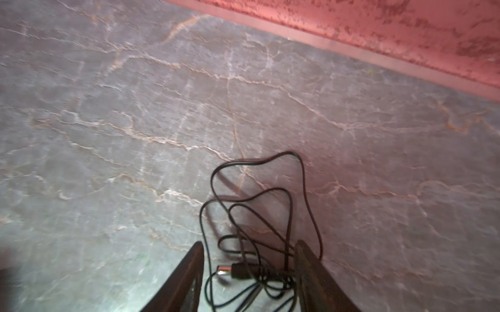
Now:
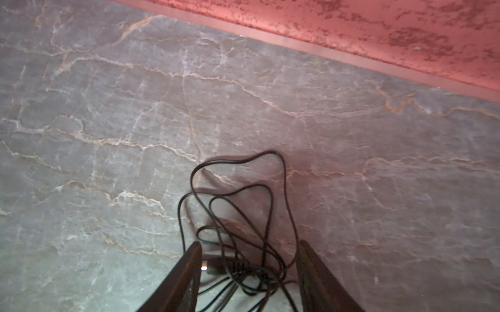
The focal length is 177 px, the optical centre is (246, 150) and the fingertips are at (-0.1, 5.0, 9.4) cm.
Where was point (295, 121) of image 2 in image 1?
[344, 133]
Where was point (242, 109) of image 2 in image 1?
[287, 116]
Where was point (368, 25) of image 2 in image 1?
[434, 33]
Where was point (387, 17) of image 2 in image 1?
[461, 24]
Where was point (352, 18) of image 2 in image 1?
[416, 24]
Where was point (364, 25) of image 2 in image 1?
[429, 32]
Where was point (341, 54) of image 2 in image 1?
[394, 61]
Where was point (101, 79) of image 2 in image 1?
[150, 78]
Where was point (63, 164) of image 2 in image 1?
[115, 157]
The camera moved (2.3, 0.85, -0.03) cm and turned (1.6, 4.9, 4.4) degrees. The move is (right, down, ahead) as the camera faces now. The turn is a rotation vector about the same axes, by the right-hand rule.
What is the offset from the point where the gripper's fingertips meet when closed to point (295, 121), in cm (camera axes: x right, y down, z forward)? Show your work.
Same point in image 1: (344, 133)
Lens distortion: small
With the camera's turn undone = (344, 133) rotated by (-1.6, -4.9, -4.4) degrees = (324, 132)
Shift in x = 324 - 295 = 29 px
Pixels from centre = 324 - 246 = 78 px
Depth = (focal length · move right - pixels from centre · move ahead) / shift = (177 · 2.3 - 78 · (-0.03)) / 29 = (407.1 - (-2.34)) / 29 = 409.44 / 29 = 14.1 cm
Right of the camera = (x - centre x) · depth / focal length = (295 - 246) · 14.1 / 177 = 3.9 cm
Down from the camera = (y - centre y) · depth / focal length = (121 - 150) · 14.1 / 177 = -2.3 cm
From the fingertips = (right, down, depth) - fingertips = (3.9, -2.3, 14.1) - (-0.1, 5.0, 9.4) = (4.0, -7.3, 4.7) cm
Between the fingers? no
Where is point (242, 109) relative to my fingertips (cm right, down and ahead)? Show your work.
Same point in image 1: (287, 116)
Lens distortion: small
With the camera's turn undone = (287, 116) rotated by (-1.6, -4.9, -4.4) degrees = (269, 119)
Shift in x = 269 - 242 = 27 px
Pixels from centre = 269 - 246 = 23 px
Depth = (focal length · move right - pixels from centre · move ahead) / shift = (177 · 2.3 - 23 · (-0.03)) / 27 = (407.1 - (-0.69)) / 27 = 407.79 / 27 = 15.1 cm
Right of the camera ≈ -0.3 cm
Down from the camera ≈ -3.3 cm
From the fingertips = (right, down, depth) - fingertips = (-0.3, -3.3, 15.1) - (-0.1, 5.0, 9.4) = (-0.2, -8.3, 5.7) cm
Between the fingers? no
